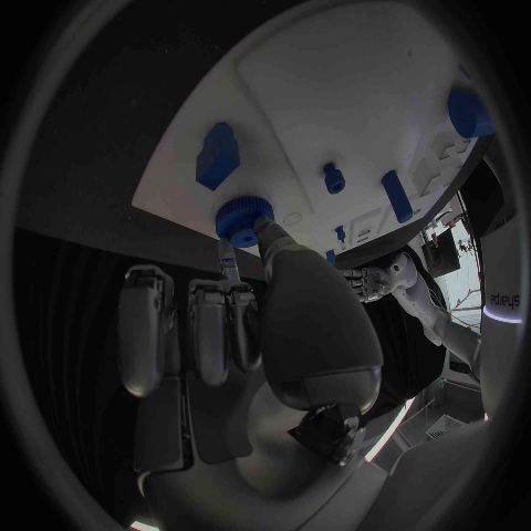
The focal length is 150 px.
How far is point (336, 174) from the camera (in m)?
0.08
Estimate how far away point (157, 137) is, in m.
0.06
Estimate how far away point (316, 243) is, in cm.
26.0
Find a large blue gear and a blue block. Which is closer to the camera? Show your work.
Large blue gear: at (235, 220), depth ≈ 12.9 cm
Blue block: at (218, 159), depth ≈ 5.9 cm
Comparison: 5.9 < 12.9
Answer: blue block
